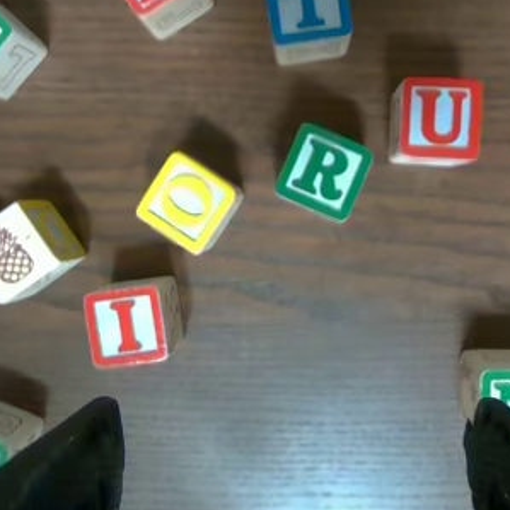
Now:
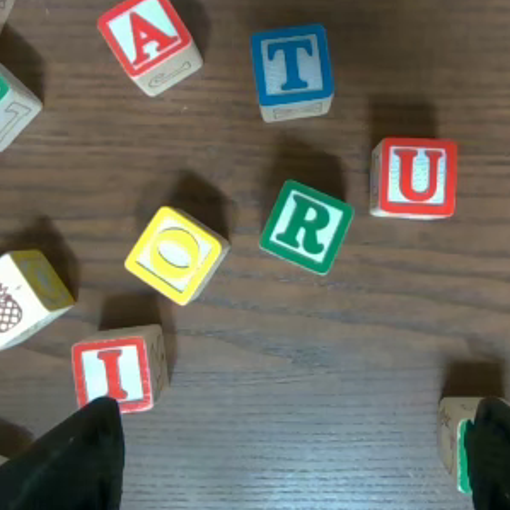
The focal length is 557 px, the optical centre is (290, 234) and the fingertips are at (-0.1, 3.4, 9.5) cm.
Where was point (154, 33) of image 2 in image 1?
out of view
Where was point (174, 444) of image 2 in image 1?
[190, 396]
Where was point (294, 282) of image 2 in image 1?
[310, 232]
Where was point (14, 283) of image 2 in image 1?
[23, 233]
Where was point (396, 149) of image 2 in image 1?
[418, 89]
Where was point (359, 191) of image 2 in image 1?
[377, 138]
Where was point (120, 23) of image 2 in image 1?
out of view
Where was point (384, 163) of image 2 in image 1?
[406, 104]
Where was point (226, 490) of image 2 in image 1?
[242, 442]
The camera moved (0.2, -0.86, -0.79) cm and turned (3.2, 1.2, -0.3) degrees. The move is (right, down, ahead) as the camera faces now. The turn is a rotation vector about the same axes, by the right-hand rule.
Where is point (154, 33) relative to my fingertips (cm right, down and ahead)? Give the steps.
Same point in image 1: out of view, so can't triangulate
Depth ≈ 21.9 cm
Right of the camera = (x - centre x) * depth / focal length = (154 - 290) * 21.9 / 557 = -5.3 cm
Down from the camera = (y - centre y) * depth / focal length = (33 - 234) * 21.9 / 557 = -7.9 cm
Offset = (right, down, depth) - fingertips = (-5.3, -7.9, 21.9) - (-0.1, 3.4, 9.5) = (-5.2, -11.3, 12.4) cm
Between the fingers? no
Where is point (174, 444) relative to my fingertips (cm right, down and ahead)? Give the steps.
Same point in image 1: (190, 396)
Lens distortion: small, but the point shifts too little to triangulate reliably
Depth ≈ 24.8 cm
Right of the camera = (x - centre x) * depth / focal length = (174 - 290) * 24.8 / 557 = -5.2 cm
Down from the camera = (y - centre y) * depth / focal length = (444 - 234) * 24.8 / 557 = 9.4 cm
Offset = (right, down, depth) - fingertips = (-5.2, 9.4, 24.8) - (-0.1, 3.4, 9.5) = (-5.1, 6.0, 15.3) cm
Between the fingers? no
